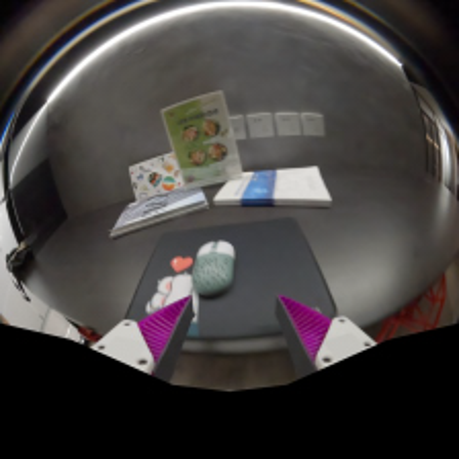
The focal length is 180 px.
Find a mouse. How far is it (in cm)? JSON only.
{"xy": [214, 265], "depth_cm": 25.2}
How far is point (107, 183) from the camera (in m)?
0.682
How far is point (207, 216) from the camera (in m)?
0.446
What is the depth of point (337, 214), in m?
0.363
